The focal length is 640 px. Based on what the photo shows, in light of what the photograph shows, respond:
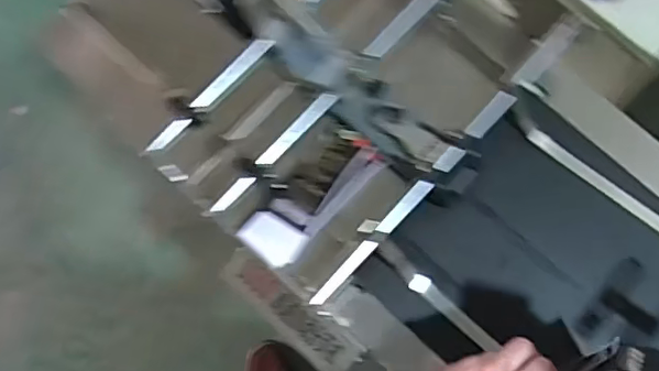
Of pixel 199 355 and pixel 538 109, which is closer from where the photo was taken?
pixel 538 109

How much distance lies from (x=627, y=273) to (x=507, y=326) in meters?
0.143

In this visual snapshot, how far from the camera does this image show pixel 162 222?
4.341ft

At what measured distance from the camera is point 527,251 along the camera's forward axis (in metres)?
0.681

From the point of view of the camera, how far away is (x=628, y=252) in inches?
26.30

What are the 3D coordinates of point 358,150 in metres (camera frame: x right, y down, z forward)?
(0.033, -0.039, 0.725)

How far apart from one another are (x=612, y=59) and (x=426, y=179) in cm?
42.6

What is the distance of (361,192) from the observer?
2.317ft

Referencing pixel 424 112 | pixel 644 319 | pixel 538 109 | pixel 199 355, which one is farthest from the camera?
pixel 199 355

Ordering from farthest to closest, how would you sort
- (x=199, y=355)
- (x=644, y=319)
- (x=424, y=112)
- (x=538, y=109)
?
1. (x=199, y=355)
2. (x=424, y=112)
3. (x=538, y=109)
4. (x=644, y=319)

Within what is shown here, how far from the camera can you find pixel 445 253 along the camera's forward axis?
70.2 cm

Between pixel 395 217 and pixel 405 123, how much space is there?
0.109 m

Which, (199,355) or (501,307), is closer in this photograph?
(501,307)

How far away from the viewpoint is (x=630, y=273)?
2.175ft

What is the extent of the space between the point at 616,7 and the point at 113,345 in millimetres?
1133

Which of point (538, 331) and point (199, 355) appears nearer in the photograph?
point (538, 331)

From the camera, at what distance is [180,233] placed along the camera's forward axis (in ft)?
4.342

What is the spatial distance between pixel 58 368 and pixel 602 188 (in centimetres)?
115.1

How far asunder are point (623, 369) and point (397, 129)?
348mm

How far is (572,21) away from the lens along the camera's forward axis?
0.681m

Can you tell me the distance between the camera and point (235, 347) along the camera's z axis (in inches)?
52.24

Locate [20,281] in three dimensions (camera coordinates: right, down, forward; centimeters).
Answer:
(-65.3, 20.7, 143.0)

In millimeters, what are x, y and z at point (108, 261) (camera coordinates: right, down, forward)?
(-464, 163, 1406)
